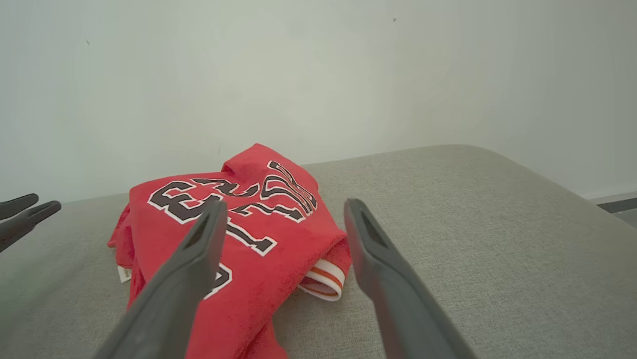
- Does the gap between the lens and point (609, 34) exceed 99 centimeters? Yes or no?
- no
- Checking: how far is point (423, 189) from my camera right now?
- Somewhere near 37.9 centimeters.
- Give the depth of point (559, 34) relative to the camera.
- That's 61.0 centimeters.
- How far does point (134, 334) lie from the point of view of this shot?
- Maybe 5.6 centimeters.
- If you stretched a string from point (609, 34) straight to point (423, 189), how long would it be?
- Approximately 59.8 centimeters.
